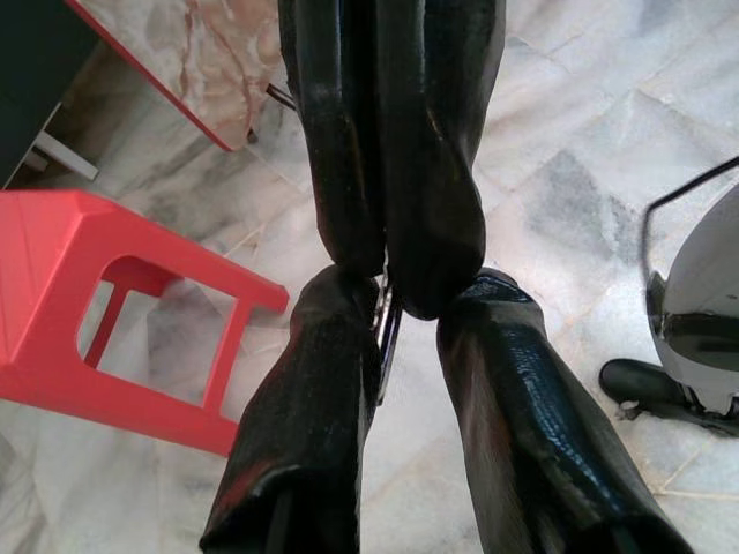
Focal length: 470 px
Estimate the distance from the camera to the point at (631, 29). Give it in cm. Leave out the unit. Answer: 90.0
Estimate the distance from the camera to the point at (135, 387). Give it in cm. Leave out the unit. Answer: 64.2
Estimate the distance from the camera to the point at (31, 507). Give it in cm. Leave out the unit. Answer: 92.8
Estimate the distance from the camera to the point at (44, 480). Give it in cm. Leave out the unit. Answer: 94.2
